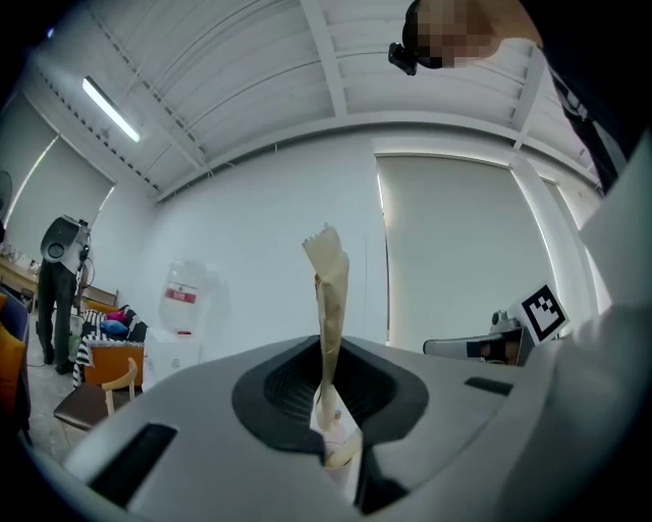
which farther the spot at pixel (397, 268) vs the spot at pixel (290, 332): The spot at pixel (397, 268)
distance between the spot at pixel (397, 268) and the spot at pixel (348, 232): 15 inches
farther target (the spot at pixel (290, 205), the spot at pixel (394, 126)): The spot at pixel (394, 126)
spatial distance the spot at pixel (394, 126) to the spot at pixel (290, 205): 56 inches
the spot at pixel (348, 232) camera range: 33 inches
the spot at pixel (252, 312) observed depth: 31 inches
